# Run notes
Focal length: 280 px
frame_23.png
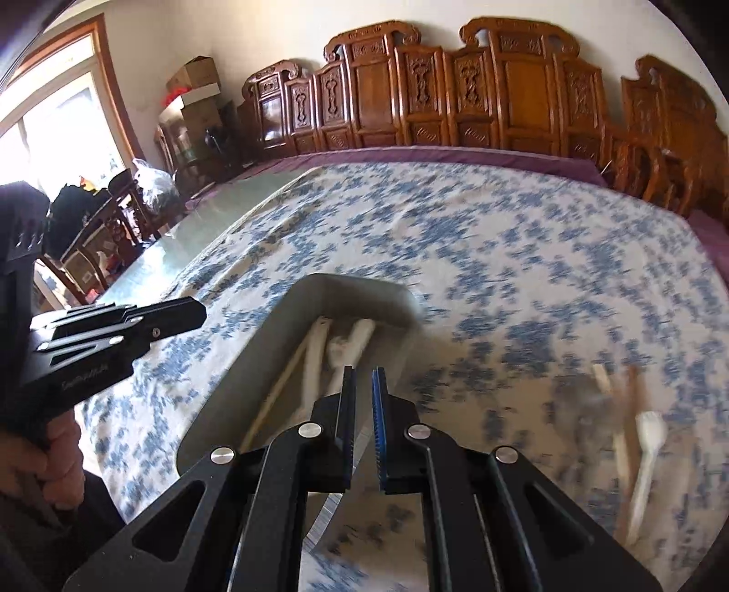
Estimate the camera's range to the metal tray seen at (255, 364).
The depth is 21.8 cm.

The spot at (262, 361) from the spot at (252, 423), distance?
roughly 5.6 cm

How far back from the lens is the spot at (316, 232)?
Depth: 42.4 cm.

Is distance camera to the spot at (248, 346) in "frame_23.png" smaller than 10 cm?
nope

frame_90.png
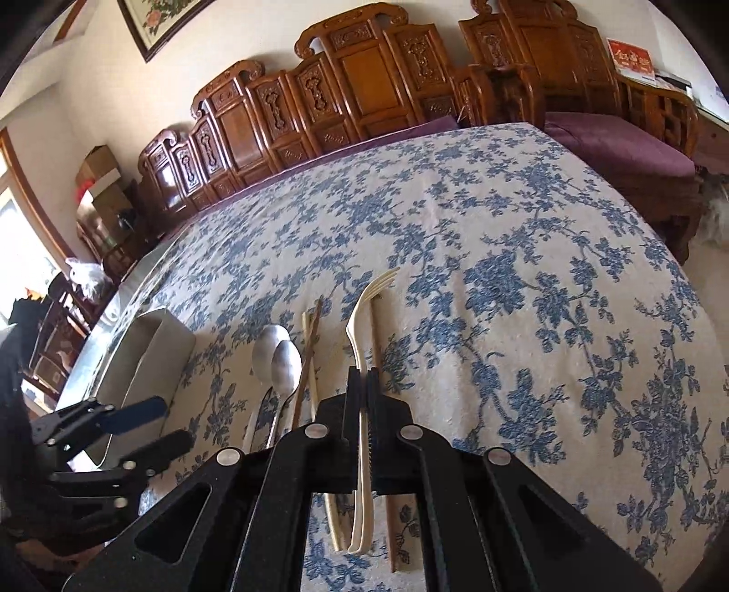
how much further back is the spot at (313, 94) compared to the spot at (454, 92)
The gap is 14.1 cm.

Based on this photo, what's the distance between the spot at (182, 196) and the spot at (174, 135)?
I get 41.5 cm.

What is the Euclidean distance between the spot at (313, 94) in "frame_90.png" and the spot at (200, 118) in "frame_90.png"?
About 70.2 cm.

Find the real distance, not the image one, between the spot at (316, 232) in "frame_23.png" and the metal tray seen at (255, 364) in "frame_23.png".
That's roughly 26.4 cm.

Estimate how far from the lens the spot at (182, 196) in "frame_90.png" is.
Its depth is about 143.4 cm.

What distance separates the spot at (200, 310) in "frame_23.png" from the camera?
Looks like 15.9 cm.

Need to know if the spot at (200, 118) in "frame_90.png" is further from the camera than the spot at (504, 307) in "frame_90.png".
yep

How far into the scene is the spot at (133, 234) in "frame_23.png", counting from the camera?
It's about 121.2 cm away.

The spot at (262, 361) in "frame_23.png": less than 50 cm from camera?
yep

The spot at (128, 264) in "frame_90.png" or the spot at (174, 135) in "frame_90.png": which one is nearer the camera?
That would be the spot at (174, 135) in "frame_90.png".

